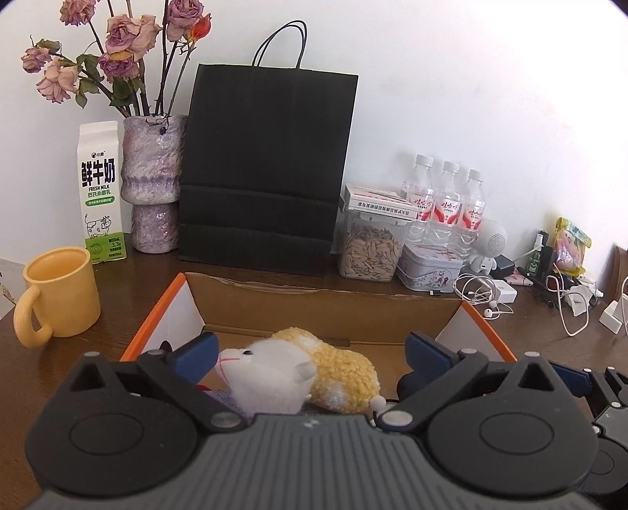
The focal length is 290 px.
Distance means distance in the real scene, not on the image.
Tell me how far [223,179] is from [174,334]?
0.879 ft

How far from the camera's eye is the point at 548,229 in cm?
60.1

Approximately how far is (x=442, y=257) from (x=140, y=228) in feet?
1.756

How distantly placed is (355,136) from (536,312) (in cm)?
51.0

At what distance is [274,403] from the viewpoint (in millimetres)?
165

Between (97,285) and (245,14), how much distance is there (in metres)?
0.542

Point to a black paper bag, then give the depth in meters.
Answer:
(267, 169), 0.423 meters

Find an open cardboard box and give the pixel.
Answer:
(322,310)

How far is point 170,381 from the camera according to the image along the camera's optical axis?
0.072 m

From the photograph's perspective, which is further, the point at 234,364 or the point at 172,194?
the point at 172,194

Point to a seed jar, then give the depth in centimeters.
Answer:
[373, 247], 47.1 centimeters

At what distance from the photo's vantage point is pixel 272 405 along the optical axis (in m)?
0.164

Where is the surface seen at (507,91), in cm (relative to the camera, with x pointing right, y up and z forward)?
(43.5, 38.0, 46.4)

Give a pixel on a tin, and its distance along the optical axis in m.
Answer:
(428,267), 0.472 m

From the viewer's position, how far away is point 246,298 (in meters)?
0.302

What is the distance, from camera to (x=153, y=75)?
409 millimetres

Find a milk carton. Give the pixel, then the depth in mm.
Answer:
(100, 192), 365 mm

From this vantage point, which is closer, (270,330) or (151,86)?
(270,330)

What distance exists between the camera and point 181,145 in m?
0.418

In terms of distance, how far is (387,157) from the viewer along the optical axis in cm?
52.7

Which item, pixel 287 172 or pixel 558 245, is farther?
pixel 558 245

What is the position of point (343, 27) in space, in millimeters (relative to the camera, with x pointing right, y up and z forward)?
(57, 440, 418)

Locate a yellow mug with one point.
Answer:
[59,290]
